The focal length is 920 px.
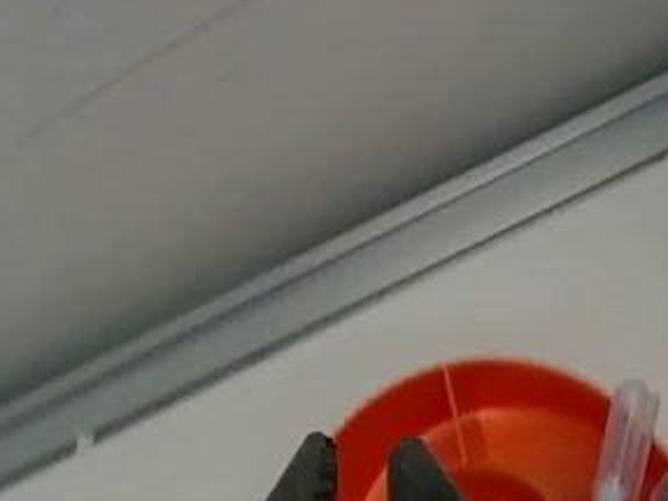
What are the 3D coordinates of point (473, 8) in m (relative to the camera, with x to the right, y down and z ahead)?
(0.063, -0.107, 0.413)

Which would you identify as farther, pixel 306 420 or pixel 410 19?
pixel 306 420

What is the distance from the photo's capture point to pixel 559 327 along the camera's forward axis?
43.3 centimetres

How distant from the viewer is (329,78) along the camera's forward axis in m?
0.418

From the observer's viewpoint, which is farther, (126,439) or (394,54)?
(126,439)

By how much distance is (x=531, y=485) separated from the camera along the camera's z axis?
1.107 ft

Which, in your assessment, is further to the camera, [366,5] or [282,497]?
[366,5]

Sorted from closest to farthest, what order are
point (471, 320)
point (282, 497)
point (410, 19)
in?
point (282, 497)
point (410, 19)
point (471, 320)

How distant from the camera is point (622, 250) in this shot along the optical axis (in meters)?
0.438

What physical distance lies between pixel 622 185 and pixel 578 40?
0.245ft

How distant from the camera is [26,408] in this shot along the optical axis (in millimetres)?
523

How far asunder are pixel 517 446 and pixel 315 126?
0.593 ft

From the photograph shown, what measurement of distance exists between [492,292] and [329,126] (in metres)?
0.113

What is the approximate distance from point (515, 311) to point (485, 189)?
79mm

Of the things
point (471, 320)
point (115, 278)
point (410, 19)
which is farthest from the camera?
point (115, 278)

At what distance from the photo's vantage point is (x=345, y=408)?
0.449m

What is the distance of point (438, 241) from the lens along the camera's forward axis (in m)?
0.485

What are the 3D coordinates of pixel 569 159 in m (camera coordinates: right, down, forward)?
(0.124, -0.048, 0.483)

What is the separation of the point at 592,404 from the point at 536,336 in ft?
0.336

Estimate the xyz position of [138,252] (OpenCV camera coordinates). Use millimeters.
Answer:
(-99, 2, 470)

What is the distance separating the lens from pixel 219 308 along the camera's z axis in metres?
0.510

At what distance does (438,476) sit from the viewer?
0.119 meters

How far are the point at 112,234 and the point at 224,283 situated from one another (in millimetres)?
84
